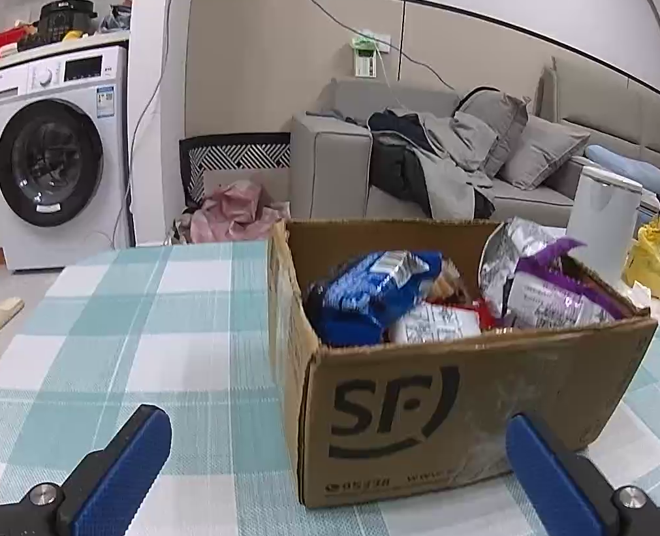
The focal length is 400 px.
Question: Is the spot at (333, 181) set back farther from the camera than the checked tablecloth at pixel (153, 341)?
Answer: Yes

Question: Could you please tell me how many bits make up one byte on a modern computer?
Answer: Eight bits

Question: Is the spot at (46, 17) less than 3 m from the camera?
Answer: Yes

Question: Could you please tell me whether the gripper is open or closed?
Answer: It is open.

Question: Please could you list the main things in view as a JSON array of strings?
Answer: ["cardboard box", "packets in shiny wrappers", "checked tablecloth", "washing machine", "grey sofa", "cushions", "white cylindrical container", "pink cloth", "gripper fingers"]

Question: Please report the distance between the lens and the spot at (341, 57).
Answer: Approximately 2.17 m

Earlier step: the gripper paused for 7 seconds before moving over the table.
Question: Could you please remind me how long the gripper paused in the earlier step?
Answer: 7 seconds

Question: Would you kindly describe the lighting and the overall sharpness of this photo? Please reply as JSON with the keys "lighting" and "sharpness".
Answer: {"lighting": "bright indoor light", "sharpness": "fairly clear, with slight softness"}

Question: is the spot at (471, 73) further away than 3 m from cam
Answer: No

